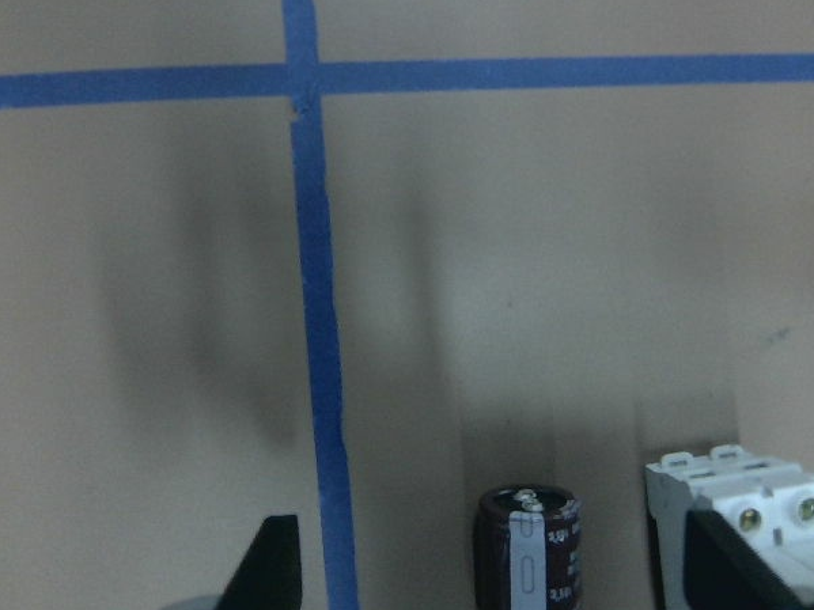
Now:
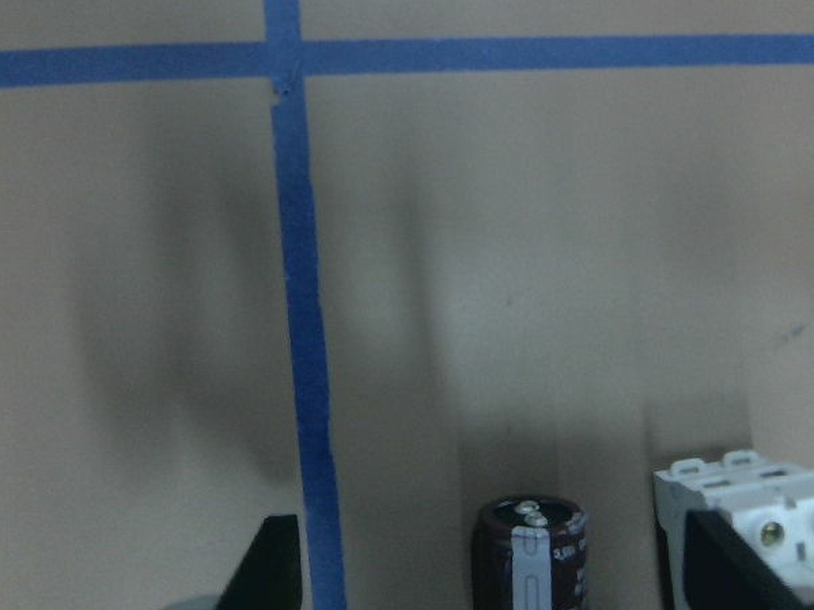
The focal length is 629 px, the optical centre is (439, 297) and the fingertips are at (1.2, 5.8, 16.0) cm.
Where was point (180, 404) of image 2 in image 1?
[201, 395]
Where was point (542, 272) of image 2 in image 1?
[541, 276]
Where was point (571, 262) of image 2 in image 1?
[568, 268]
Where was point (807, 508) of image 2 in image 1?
[784, 497]
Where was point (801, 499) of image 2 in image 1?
[778, 488]
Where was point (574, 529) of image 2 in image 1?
[567, 514]
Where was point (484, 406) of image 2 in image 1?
[485, 401]
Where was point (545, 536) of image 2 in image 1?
[540, 519]
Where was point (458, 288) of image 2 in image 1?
[462, 291]
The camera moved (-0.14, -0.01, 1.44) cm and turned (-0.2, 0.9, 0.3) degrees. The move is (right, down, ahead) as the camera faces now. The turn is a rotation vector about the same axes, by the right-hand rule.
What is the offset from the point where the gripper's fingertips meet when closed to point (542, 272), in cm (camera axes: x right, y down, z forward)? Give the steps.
In image 1: (541, 276)
Lens distortion: small
Corrected for the turn = (541, 276) rotated by (0.2, -0.9, -0.3) degrees = (531, 273)
Parallax in x = 531 - 542 = -11 px
Pixels from centre = 531 - 439 = 92 px
Depth = (focal length × move right - pixels from centre × move ahead) / parallax = (629 × (-0.14) - 92 × 1.44) / (-11) = (-88.06 - 132.48) / (-11) = -220.54 / (-11) = 20.0 cm
Right of the camera = (x - centre x) × depth / focal length = (542 - 439) × 20.0 / 629 = 3.3 cm
Down from the camera = (y - centre y) × depth / focal length = (272 - 297) × 20.0 / 629 = -0.8 cm
From the fingertips = (right, down, depth) - fingertips = (3.3, -0.8, 20.0) - (1.2, 5.8, 16.0) = (2.1, -6.6, 4.0) cm
Between the fingers? no
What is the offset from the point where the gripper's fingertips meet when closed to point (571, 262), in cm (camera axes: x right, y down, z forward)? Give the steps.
In image 1: (568, 268)
Lens distortion: small
Corrected for the turn = (568, 268) rotated by (0.2, -0.9, -0.3) degrees = (558, 265)
Parallax in x = 558 - 571 = -13 px
Pixels from centre = 558 - 439 = 119 px
Depth = (focal length × move right - pixels from centre × move ahead) / parallax = (629 × (-0.14) - 119 × 1.44) / (-13) = (-88.06 - 171.36) / (-13) = -259.42 / (-13) = 20.0 cm
Right of the camera = (x - centre x) × depth / focal length = (571 - 439) × 20.0 / 629 = 4.2 cm
Down from the camera = (y - centre y) × depth / focal length = (262 - 297) × 20.0 / 629 = -1.1 cm
From the fingertips = (right, down, depth) - fingertips = (4.2, -1.1, 20.0) - (1.2, 5.8, 16.0) = (3.0, -6.9, 4.0) cm
Between the fingers? no
